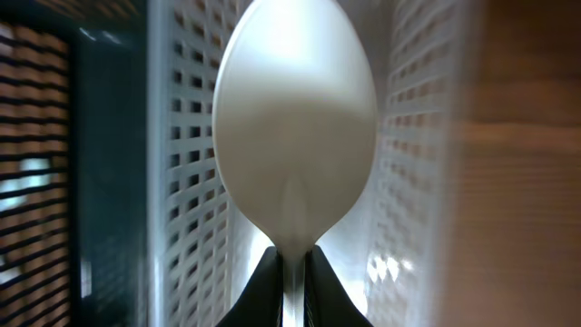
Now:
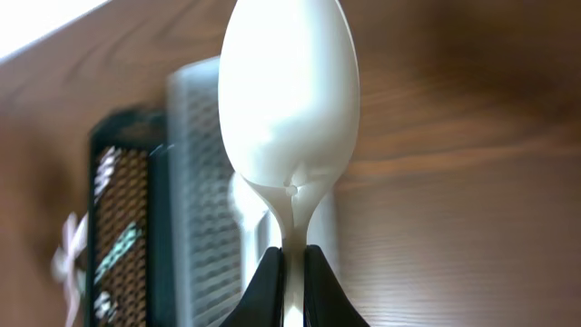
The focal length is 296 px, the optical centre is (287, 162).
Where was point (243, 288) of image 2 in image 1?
[231, 275]
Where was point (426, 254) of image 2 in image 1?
[502, 259]
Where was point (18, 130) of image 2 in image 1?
out of view
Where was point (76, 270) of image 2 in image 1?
out of view
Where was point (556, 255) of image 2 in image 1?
out of view
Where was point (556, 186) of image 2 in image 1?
out of view
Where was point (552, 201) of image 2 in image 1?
out of view
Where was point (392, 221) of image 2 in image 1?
[468, 211]
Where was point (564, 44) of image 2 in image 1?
out of view
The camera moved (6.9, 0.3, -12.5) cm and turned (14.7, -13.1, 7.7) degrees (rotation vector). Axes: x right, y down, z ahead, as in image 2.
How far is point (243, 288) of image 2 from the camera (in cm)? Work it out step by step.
In image 1: (231, 275)
Lens distortion: small
Without the rotation = (231, 275) rotated by (-14.7, 13.1, -7.7) degrees = (320, 375)
Disparity in y = 375 - 288 = 87 px
Pixels from centre = 375 - 162 = 213 px
Depth = (focal length * move down - pixels from centre * move ahead) / disparity = (296 * 0.3 - 213 * (-12.5)) / 87 = (88.8 - (-2662.5)) / 87 = 2751.3 / 87 = 31.6 cm
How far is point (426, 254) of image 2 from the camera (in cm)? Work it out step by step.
In image 1: (502, 259)
Lens distortion: small
Without the rotation = (502, 259) rotated by (-14.7, 13.1, -7.7) degrees = (697, 344)
Disparity in x = 697 - 426 = 271 px
Pixels from centre = 697 - 287 = 410 px
Depth = (focal length * move right - pixels from centre * move ahead) / disparity = (296 * 6.9 - 410 * (-12.5)) / 271 = (2042.4 - (-5125)) / 271 = 7167.4 / 271 = 26.4 cm
